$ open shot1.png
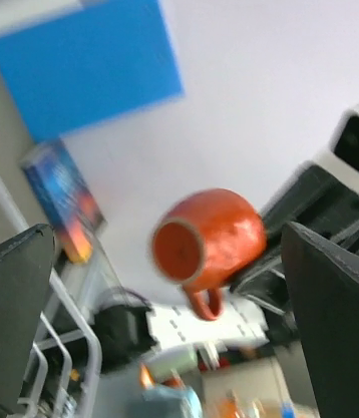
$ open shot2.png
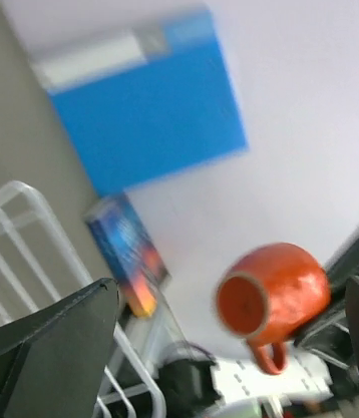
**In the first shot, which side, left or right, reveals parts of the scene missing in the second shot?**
right

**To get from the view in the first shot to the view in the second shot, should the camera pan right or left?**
left

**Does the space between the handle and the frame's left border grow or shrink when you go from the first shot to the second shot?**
grow

